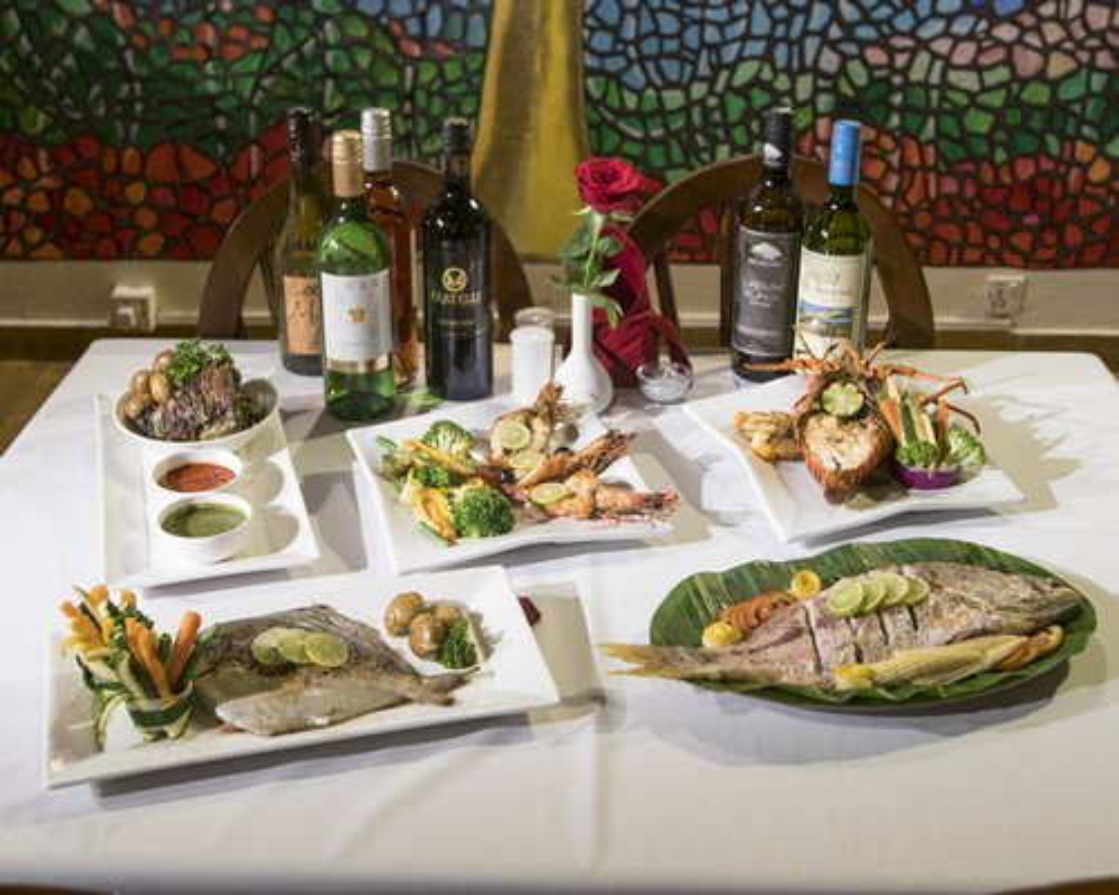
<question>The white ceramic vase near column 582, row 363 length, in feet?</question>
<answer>It's 0.4 feet long.</answer>
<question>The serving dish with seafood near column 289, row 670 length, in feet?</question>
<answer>It's 1.3 feet long.</answer>
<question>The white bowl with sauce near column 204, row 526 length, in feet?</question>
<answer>It's 0.3 feet long.</answer>
